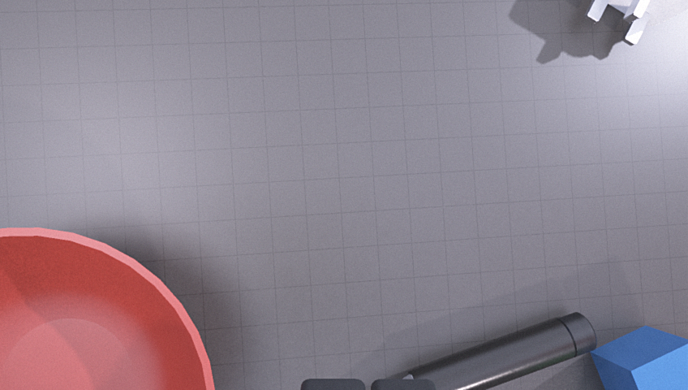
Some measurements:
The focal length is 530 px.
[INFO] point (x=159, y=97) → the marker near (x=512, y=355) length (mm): 201
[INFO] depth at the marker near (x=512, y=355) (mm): 244
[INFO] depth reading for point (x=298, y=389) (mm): 251
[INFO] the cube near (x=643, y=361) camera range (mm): 238
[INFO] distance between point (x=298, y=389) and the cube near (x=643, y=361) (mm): 156
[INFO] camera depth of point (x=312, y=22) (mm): 256
